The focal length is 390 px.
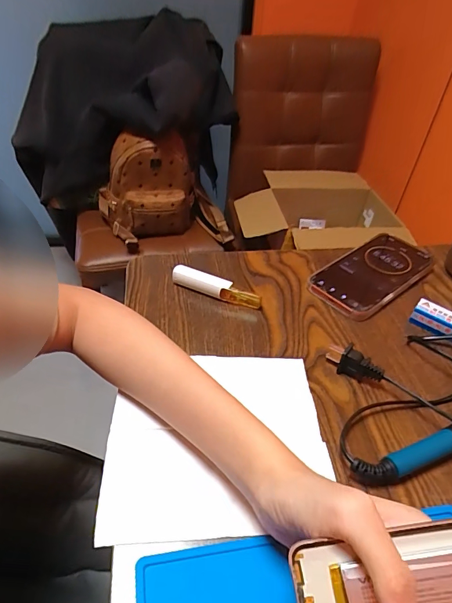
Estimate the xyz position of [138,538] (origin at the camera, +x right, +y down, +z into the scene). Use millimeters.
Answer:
(-59, 160, 254)

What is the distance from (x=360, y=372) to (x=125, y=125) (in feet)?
2.710

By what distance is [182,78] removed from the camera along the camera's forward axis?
34.47 inches

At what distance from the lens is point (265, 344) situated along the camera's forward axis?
396mm

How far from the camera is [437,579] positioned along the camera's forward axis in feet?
0.572

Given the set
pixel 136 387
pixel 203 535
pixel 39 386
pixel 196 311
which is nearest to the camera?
pixel 203 535

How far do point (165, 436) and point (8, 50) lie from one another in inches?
51.65

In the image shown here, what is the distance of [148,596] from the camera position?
22.6cm

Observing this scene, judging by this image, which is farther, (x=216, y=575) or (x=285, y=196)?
(x=285, y=196)

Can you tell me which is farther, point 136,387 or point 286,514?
point 136,387

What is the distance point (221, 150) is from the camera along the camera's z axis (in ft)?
4.262

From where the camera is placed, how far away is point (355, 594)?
0.177 metres

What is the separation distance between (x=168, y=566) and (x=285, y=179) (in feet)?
3.450

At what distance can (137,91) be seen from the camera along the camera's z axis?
2.986ft

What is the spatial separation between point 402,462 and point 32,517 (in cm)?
42.4

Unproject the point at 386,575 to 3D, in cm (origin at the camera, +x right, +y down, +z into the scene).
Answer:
(6.9, 11.7, 16.2)

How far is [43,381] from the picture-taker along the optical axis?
1312mm

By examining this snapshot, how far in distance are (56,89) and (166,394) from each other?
1041mm

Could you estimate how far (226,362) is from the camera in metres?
0.379

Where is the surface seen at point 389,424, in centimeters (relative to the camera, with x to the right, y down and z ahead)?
(13.9, 10.6, 33.4)

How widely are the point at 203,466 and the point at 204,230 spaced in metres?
0.892

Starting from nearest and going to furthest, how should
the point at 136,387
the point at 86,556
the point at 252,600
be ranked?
the point at 252,600 → the point at 136,387 → the point at 86,556

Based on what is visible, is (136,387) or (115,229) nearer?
(136,387)
